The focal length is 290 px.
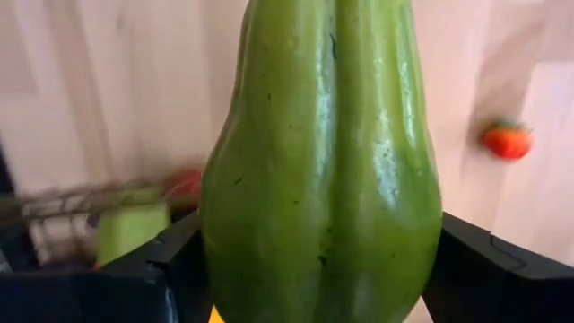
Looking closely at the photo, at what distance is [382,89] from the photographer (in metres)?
0.07

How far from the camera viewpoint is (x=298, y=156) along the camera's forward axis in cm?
6.8

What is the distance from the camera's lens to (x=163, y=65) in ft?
0.80

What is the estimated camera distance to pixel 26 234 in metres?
0.29

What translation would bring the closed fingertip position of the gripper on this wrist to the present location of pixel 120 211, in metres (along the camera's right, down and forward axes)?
(-0.131, 0.018, 0.102)

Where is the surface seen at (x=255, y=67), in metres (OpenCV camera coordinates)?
(-0.008, -0.023, 0.072)

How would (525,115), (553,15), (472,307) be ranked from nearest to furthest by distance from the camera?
(472,307)
(553,15)
(525,115)

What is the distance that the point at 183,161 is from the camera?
27.2cm

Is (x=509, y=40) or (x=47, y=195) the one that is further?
(x=47, y=195)

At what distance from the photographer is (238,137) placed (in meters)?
0.07

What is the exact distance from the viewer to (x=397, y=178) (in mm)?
70

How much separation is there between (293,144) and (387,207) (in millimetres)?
27

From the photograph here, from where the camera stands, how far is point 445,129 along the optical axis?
27.2 centimetres

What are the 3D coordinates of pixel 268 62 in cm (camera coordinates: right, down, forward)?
(-0.4, -2.4, 7.0)

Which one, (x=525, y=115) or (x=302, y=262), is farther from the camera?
(x=525, y=115)

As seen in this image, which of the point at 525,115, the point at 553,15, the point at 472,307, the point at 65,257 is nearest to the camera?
the point at 472,307

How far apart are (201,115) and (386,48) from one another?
8.38 inches

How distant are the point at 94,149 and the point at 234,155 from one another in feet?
0.82

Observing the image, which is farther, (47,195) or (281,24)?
(47,195)

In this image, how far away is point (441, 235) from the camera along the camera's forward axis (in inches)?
3.06

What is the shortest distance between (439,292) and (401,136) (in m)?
0.05

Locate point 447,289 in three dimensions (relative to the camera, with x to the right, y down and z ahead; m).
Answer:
(0.043, 0.034, 0.078)

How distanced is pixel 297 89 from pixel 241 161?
0.02 m

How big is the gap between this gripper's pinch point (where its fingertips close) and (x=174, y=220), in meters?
0.18

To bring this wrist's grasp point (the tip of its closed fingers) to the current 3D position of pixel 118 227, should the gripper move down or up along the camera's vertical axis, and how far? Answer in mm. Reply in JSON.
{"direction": "down", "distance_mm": 28}

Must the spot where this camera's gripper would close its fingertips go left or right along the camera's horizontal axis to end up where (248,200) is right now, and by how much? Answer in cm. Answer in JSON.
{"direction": "left", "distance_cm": 2.0}

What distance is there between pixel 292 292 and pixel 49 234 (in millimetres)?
329
